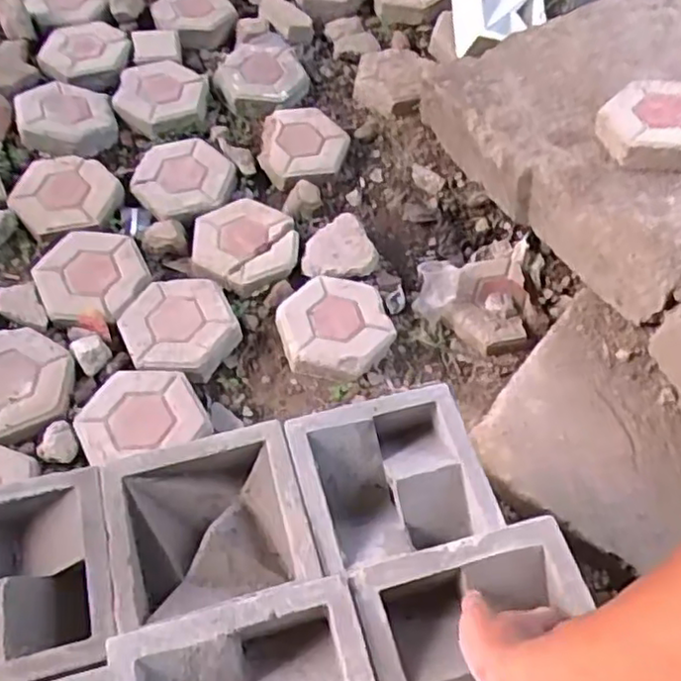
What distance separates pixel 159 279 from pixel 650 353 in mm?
883

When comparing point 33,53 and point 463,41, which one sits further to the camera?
point 463,41

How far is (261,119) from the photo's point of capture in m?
1.515

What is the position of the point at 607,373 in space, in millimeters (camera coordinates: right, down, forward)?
(456, 57, 1173)

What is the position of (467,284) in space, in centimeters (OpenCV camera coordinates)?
(25.2, -11.1, 136.0)

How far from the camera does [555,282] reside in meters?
1.387

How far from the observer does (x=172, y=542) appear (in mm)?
733

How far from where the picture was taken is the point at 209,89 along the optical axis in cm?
150.1

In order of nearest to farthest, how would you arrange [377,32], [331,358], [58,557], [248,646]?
[248,646], [58,557], [331,358], [377,32]

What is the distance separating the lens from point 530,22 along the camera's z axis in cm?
173.5

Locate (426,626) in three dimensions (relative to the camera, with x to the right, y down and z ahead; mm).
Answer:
(77, 256, 614)

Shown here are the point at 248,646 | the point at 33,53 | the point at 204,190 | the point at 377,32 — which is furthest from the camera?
the point at 377,32

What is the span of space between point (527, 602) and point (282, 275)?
2.744 feet

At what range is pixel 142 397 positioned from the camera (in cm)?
114.2

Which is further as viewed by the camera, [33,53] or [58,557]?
[33,53]

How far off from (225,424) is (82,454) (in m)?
0.231

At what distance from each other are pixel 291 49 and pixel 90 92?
0.459 meters

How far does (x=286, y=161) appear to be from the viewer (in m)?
1.444

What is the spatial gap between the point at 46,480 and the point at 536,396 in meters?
0.768

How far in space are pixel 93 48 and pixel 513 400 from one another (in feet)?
3.920

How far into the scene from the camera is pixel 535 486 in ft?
3.469

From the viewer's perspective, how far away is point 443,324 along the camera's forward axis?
4.370 feet

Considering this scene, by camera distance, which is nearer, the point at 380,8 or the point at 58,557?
the point at 58,557
